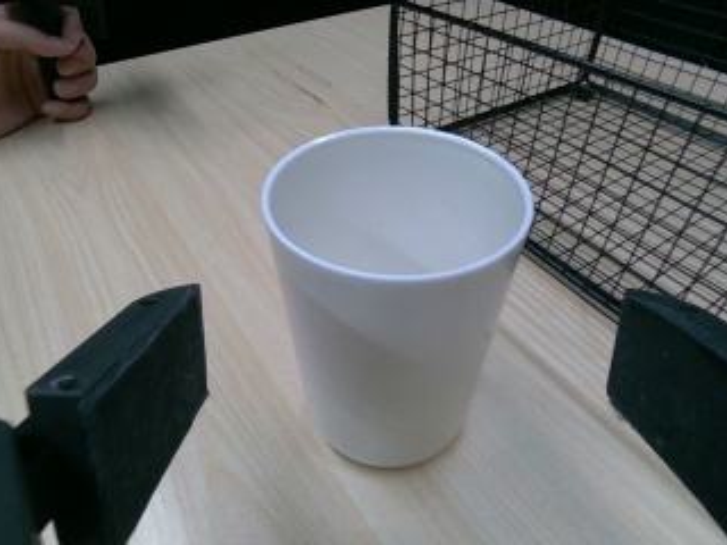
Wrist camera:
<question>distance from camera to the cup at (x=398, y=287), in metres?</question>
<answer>Roughly 0.111 metres.</answer>
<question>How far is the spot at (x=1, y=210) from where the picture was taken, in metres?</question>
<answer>Roughly 0.302 metres.</answer>
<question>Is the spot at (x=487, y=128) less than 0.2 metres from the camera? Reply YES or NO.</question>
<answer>NO.</answer>
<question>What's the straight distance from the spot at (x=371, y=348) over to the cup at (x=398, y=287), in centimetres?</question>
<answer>Roughly 2.6 centimetres.</answer>
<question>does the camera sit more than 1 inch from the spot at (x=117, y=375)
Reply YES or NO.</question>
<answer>YES.</answer>
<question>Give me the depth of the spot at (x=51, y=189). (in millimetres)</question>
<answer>Roughly 319 millimetres.</answer>
